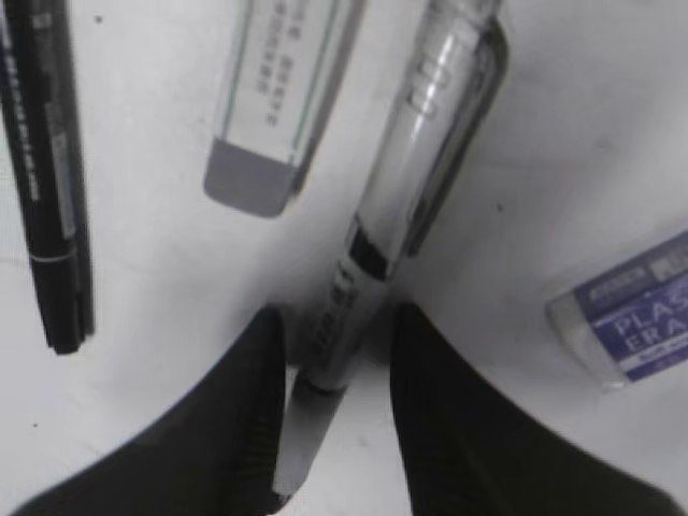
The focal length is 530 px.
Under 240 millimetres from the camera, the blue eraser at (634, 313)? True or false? True.
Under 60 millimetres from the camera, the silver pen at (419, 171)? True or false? False.
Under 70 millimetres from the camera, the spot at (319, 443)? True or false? False.
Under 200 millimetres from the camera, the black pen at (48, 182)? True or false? True.
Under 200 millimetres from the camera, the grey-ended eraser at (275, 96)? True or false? True.
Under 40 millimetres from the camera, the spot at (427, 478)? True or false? False.
